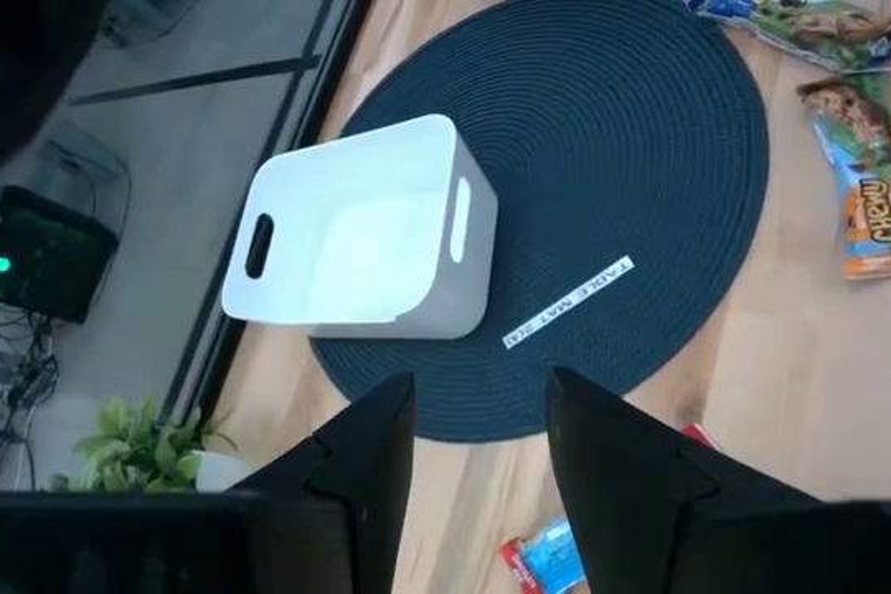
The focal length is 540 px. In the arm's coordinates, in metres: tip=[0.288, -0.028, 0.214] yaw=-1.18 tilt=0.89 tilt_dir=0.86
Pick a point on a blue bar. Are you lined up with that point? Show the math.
Blue bar: pixel (546, 560)
Where the gripper would land, going straight down: (657, 486)
Gap right in the picture ≈ -0.061 m
Gap up in the picture ≈ -0.038 m
Picture right, in the arm's axes = (cos(yaw), sin(yaw)) = (cos(-1.18), sin(-1.18)) = (0.381, -0.925)
Picture up, in the arm's axes = (-sin(yaw), cos(yaw)) = (0.925, 0.381)
Move = gap right × picture right + gap up × picture up = -0.061 × (0.381, -0.925) + (-0.038) × (0.925, 0.381) = (-0.058, 0.042) m
Goal = tip + move = (0.288, -0.028) + (-0.058, 0.042) = (0.230, 0.014) m
Length of the move = √((-0.058)² + 0.042²) = 0.072 m
Lined up (within 0.02 m)? 0.072 ≥ 0.02, so no
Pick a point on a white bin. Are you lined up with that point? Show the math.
White bin: pixel (355, 231)
Where the gripper would land, going straight down: (657, 486)
Gap right in the picture ≈ -0.211 m
Gap up in the picture ≈ 0.218 m
Picture right, in the arm's axes = (cos(yaw), sin(yaw)) = (cos(-1.18), sin(-1.18)) = (0.381, -0.925)
Picture up, in the arm's axes = (-sin(yaw), cos(yaw)) = (0.925, 0.381)
Move = gap right × picture right + gap up × picture up = -0.211 × (0.381, -0.925) + 0.218 × (0.925, 0.381) = (0.121, 0.278) m
Goal = tip + move = (0.288, -0.028) + (0.121, 0.278) = (0.409, 0.250) m
Length of the move = √(0.121² + 0.278²) = 0.303 m
Lined up (within 0.02 m)? 0.303 ≥ 0.02, so no
